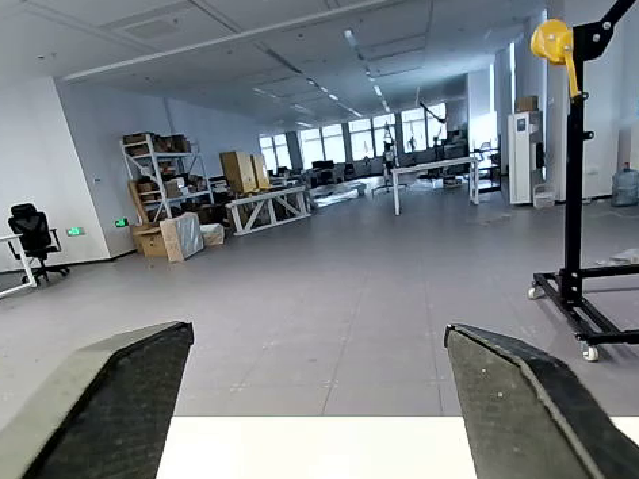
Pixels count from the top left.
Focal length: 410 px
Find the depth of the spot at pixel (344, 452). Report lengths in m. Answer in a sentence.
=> Along the camera's viewing axis, the spot at pixel (344, 452) is 0.375 m out.
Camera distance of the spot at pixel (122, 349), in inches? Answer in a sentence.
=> The spot at pixel (122, 349) is at a depth of 2.8 in.
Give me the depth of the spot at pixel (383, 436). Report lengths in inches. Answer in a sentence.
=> In this image, the depth of the spot at pixel (383, 436) is roughly 15.3 in.
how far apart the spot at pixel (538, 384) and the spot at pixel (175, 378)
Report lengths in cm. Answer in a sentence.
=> The real-world distance between the spot at pixel (538, 384) and the spot at pixel (175, 378) is approximately 7.4 cm.
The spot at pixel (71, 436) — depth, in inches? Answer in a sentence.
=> From where the picture was taken, the spot at pixel (71, 436) is about 2.3 in away.
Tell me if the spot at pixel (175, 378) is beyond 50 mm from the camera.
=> yes
